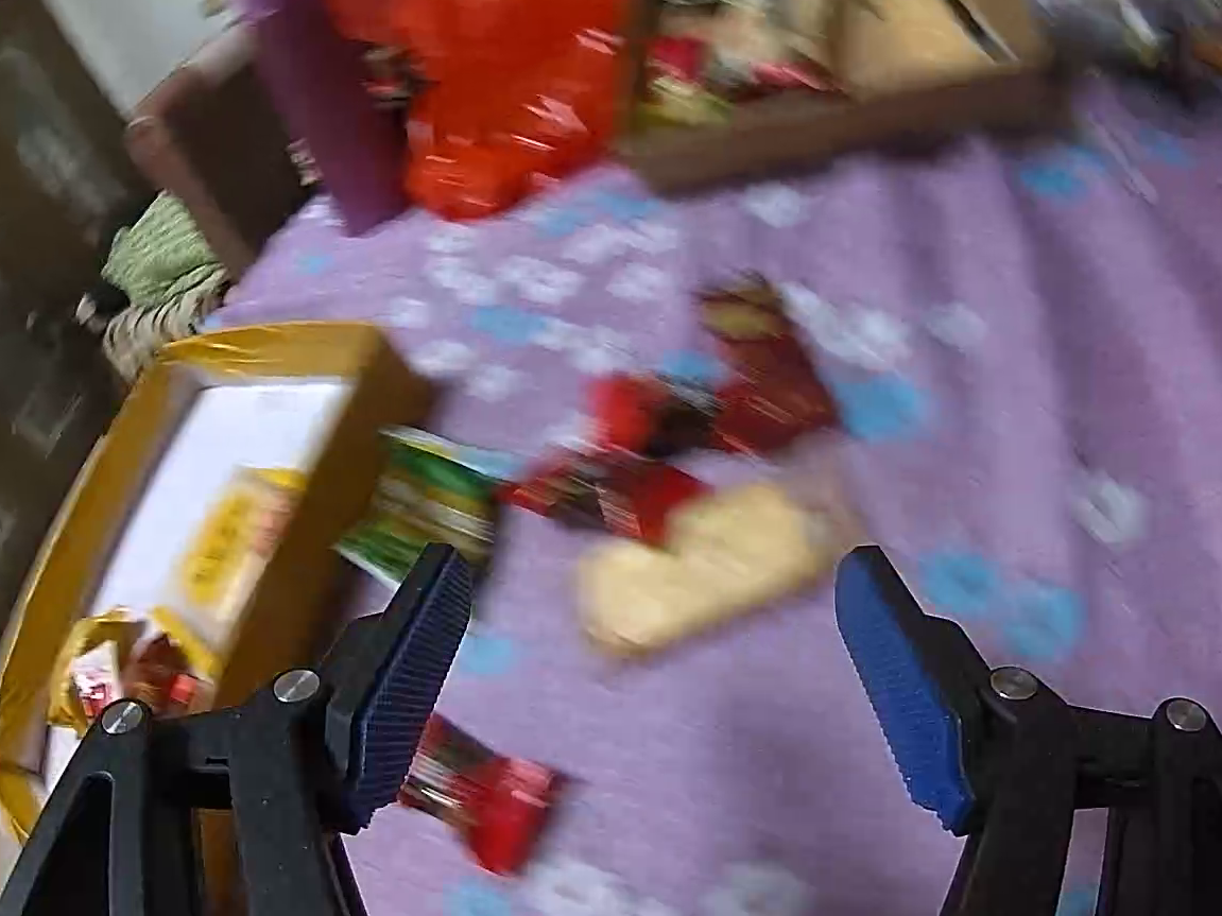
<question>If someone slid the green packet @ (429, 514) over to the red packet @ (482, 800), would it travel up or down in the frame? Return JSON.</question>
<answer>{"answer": "down"}</answer>
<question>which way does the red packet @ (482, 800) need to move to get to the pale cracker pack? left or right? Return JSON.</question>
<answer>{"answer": "right"}</answer>
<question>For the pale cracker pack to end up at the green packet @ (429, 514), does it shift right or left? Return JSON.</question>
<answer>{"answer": "left"}</answer>
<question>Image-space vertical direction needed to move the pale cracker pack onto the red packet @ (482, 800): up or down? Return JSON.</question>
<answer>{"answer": "down"}</answer>
